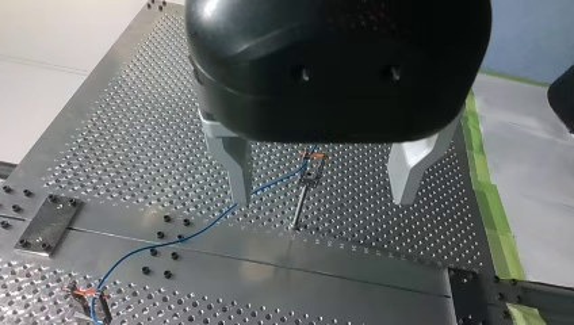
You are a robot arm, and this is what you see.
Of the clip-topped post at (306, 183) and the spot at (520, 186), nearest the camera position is the clip-topped post at (306, 183).
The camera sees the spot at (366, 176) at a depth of 0.77 m.
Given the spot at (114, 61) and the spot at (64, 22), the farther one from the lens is the spot at (64, 22).
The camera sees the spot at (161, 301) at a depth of 0.55 m.
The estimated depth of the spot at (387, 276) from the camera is 0.63 m.
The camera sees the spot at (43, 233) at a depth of 0.58 m.
